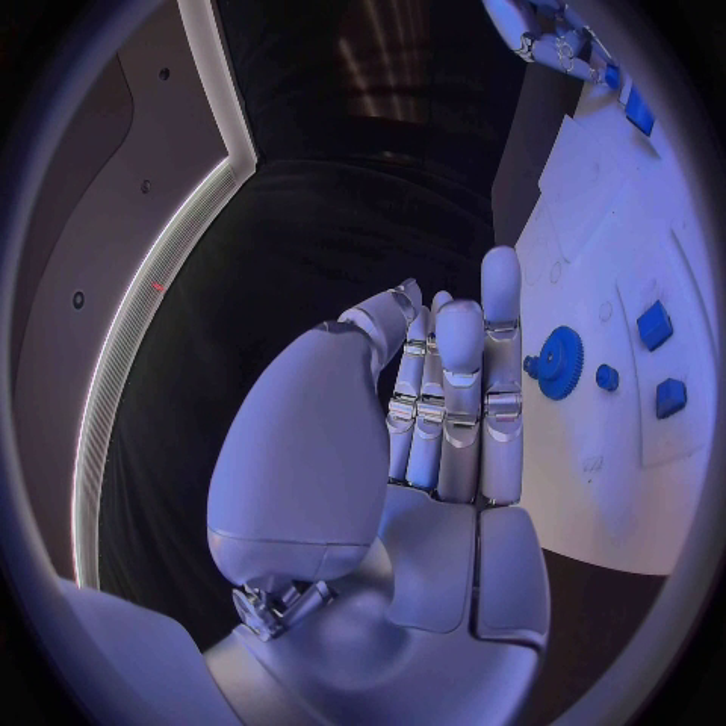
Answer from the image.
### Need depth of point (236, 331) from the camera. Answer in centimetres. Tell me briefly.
The z-distance from the camera to point (236, 331) is 66 cm.

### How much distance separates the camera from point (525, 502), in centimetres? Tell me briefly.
Seen from the camera, point (525, 502) lies at a depth of 17 cm.

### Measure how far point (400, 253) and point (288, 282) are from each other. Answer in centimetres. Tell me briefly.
Point (400, 253) and point (288, 282) sit about 42 cm from each other.

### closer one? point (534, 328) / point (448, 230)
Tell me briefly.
Weighing point (534, 328) against point (448, 230) for camera distance, the nearer is point (534, 328).

